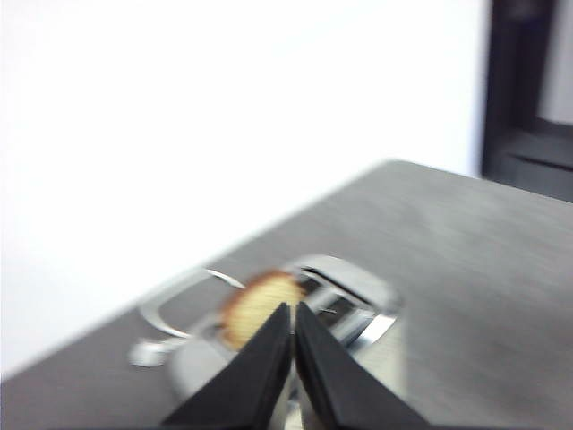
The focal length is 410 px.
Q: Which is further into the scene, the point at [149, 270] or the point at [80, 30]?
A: the point at [149, 270]
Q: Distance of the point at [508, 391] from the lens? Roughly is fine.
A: 22 in
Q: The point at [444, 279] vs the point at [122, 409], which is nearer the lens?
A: the point at [122, 409]
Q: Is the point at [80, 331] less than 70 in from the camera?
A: yes
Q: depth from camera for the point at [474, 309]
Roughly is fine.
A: 27 in
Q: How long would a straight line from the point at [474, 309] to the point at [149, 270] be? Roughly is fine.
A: 24 in
